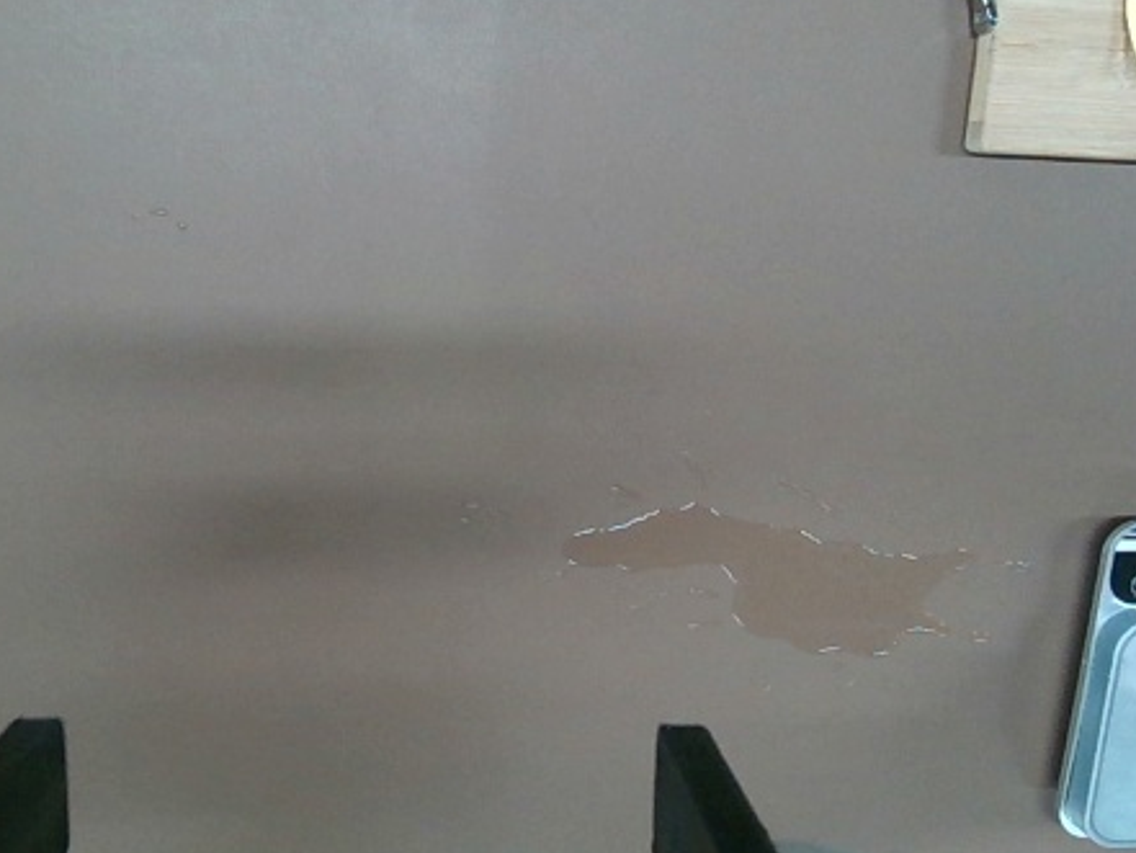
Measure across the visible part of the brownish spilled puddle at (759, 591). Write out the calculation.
Real size ≈ 6.5 cm
Edge pixels: (752, 633), (771, 526)
Size in pixels = √((771 - 752)² + (633 - 526)²) = 109 px
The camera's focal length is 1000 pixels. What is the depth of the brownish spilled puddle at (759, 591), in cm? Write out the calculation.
Distance = focal length × real size / size in pixels = 1000 × 6.5 / 109 = 59.6 cm
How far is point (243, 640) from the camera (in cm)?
54.8
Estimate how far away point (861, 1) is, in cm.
50.5
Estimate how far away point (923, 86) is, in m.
0.517
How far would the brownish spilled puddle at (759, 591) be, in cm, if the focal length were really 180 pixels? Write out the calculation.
Distance = focal length × real size / size in pixels = 180 × 6.5 / 109 = 10.7 cm
